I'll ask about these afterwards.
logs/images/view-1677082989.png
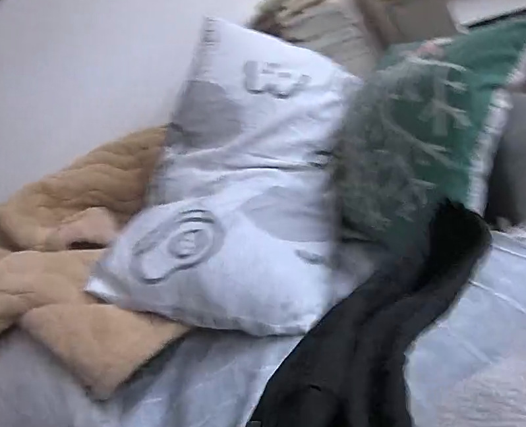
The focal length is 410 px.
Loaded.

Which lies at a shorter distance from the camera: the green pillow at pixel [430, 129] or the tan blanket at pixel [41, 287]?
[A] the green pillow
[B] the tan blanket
A
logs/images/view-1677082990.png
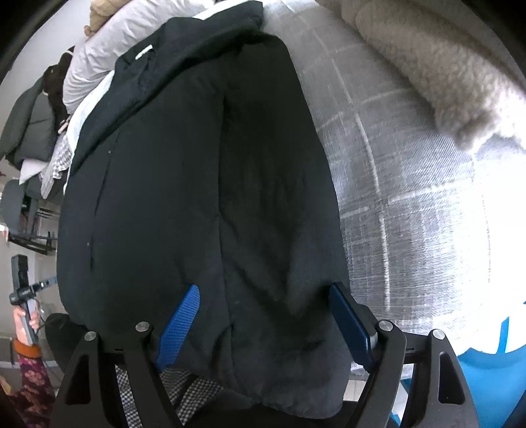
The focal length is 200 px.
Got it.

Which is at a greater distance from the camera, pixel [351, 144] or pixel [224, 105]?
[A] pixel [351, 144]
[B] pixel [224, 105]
B
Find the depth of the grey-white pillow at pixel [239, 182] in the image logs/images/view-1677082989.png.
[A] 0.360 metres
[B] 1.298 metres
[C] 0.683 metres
C
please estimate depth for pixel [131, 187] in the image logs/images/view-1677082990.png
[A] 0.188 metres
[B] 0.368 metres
A
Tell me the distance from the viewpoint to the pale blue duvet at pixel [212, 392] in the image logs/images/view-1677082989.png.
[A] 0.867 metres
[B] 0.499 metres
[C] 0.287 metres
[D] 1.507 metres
B
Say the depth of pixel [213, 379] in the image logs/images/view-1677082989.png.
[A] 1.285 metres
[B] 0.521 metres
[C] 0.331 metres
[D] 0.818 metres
B
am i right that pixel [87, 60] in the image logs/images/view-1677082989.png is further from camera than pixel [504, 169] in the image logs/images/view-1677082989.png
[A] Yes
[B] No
A
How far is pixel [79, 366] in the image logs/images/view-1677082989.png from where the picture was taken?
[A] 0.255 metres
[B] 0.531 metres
B
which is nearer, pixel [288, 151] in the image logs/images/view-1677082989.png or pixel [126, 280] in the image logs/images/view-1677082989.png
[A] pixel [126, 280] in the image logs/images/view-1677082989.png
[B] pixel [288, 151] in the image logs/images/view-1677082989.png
A
